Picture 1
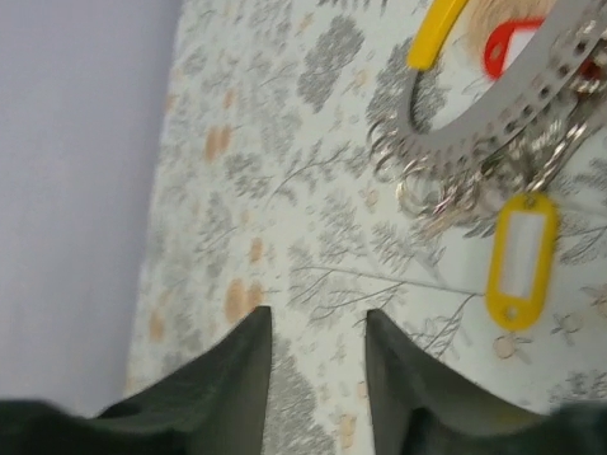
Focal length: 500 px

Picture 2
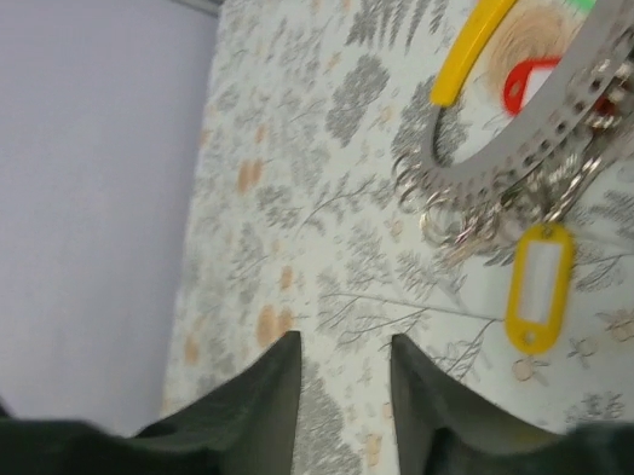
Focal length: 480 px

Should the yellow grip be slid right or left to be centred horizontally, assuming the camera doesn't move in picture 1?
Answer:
left
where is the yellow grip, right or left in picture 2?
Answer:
right
